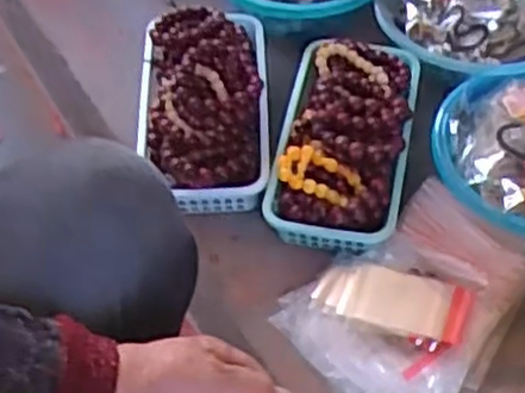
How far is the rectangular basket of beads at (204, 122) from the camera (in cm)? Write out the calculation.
Edges: (204, 6), (203, 213)
Real size: about 21.7 cm
Size in pixels = sqrt((204 - 203)^2 + (213 - 6)^2) = 207 px
Focal length: about 840 px
Depth = focal length * real size / size in pixels = 840 * 21.7 / 207 = 88.1 cm
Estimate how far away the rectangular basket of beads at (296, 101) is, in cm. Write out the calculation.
Edges: (375, 44), (342, 250)
Real size: about 21.5 cm
Size in pixels = sqrt((375 - 342)^2 + (250 - 44)^2) = 209 px
Depth = focal length * real size / size in pixels = 840 * 21.5 / 209 = 86.4 cm
